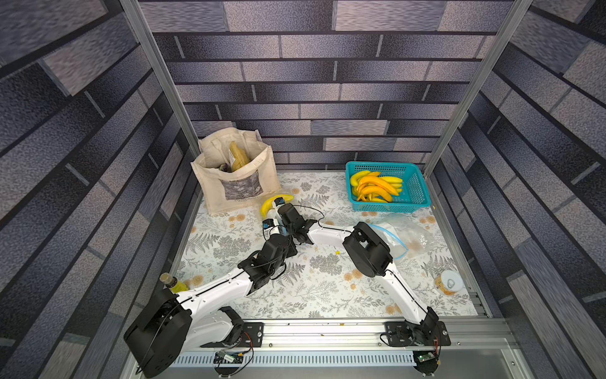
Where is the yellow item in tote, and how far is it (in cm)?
(241, 158), 95.6 cm
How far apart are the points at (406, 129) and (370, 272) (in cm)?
75.9
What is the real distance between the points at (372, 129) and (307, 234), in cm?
62.9
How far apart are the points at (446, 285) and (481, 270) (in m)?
0.205
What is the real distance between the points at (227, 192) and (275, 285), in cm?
42.4
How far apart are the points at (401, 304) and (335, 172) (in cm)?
75.2
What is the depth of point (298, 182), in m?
1.192
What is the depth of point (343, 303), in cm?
82.2
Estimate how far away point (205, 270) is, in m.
0.896
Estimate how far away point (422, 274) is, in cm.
88.4
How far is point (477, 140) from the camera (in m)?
0.903
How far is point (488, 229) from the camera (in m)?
0.850
